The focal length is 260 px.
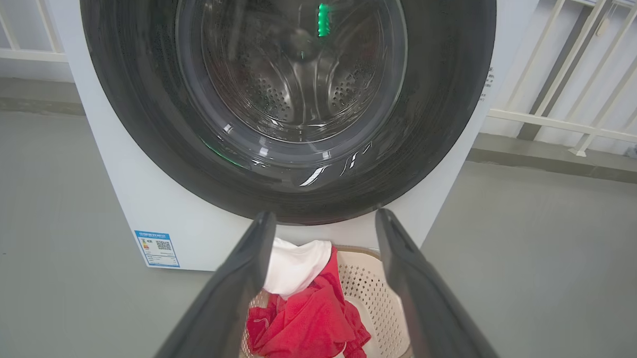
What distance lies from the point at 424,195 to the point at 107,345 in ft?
2.161

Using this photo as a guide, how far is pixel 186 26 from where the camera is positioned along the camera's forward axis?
33.8 cm

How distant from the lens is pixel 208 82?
0.394 m

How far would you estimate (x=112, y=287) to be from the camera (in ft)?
1.848

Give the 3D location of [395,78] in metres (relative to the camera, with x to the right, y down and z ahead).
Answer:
(0.115, -0.148, 0.371)

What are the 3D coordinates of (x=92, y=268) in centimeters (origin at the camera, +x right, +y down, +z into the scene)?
(-52.7, 21.0, 59.4)

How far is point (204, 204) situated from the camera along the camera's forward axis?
0.480 meters

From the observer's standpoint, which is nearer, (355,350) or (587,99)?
(355,350)

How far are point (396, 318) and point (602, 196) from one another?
54.64 inches

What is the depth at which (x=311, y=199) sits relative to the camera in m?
0.427

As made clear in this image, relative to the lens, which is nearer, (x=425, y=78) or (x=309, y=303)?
(x=425, y=78)

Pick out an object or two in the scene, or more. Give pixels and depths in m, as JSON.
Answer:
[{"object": "washing machine", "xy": [144, 213], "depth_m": 0.493}, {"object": "white railing", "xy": [569, 122], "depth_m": 1.348}, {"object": "cream basket", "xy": [377, 308], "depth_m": 0.534}]

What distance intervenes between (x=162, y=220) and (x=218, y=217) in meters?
0.114

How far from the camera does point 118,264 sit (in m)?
0.611

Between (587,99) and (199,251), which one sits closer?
(199,251)

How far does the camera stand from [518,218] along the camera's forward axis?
92.3 centimetres

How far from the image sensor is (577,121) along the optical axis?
1.352 meters

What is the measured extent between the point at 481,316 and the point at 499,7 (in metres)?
0.622
